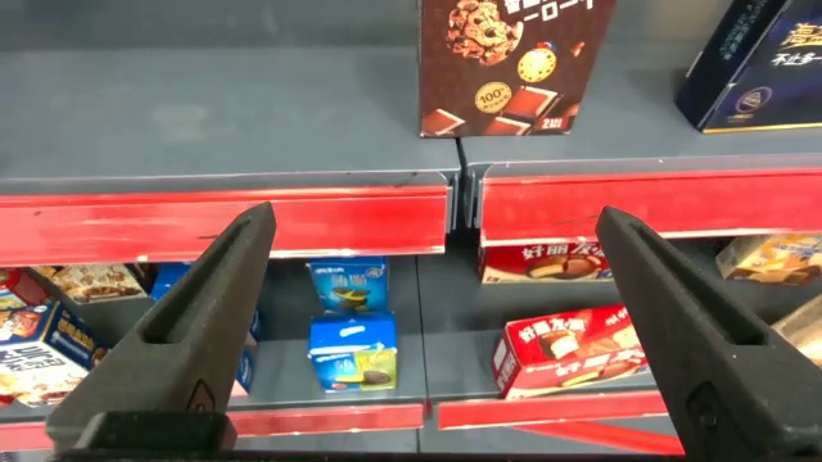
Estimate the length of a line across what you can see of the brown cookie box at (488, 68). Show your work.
Physical span ≈ 8.6 cm
Opposite edges: (421, 68), (591, 68)
Span in the image = 591 - 421 = 170 px
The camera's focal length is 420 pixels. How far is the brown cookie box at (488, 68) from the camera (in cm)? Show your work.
Distance = focal length · physical span / span in the image = 420 · 8.6 / 170 = 21.2 cm
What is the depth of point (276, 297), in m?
0.63
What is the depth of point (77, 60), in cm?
30.6
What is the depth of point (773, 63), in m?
0.22
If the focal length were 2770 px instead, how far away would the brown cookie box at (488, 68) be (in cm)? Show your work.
Distance = focal length · physical span / span in the image = 2770 · 8.6 / 170 = 140.1 cm
